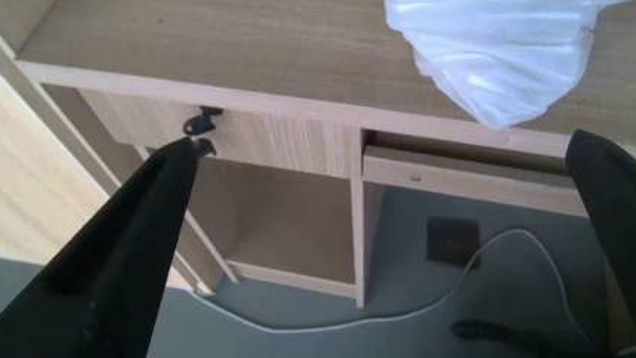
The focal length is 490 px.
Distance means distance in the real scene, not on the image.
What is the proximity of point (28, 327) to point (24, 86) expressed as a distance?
46.6 centimetres

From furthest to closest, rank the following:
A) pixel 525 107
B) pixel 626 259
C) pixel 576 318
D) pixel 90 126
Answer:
1. pixel 576 318
2. pixel 90 126
3. pixel 525 107
4. pixel 626 259

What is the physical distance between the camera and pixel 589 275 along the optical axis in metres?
0.990

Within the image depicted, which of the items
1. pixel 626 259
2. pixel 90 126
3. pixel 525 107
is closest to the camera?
pixel 626 259

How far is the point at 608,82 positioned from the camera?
36.7cm

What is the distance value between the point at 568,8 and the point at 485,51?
0.058 metres

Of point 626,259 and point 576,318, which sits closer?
point 626,259

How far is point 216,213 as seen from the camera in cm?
85.6

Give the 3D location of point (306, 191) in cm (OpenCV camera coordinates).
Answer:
(-2.1, 2.6, 100.3)

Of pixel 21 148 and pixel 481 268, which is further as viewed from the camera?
pixel 481 268

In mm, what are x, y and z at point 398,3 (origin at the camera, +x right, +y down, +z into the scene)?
(57, -123, 335)

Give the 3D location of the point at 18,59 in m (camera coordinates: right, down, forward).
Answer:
(-0.268, -0.107, 0.437)

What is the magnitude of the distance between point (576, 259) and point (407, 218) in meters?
0.365

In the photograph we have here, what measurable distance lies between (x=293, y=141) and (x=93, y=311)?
403mm

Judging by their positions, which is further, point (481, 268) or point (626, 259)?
point (481, 268)

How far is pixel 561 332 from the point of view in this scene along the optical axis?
3.097 feet

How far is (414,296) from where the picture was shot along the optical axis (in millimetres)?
999

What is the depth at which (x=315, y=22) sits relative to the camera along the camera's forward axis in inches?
17.19

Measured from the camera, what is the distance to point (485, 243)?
104.2cm

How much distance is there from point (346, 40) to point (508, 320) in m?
0.763

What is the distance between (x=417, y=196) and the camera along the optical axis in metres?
1.116

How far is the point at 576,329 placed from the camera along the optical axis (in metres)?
0.944

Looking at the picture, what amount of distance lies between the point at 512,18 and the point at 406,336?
0.775 metres
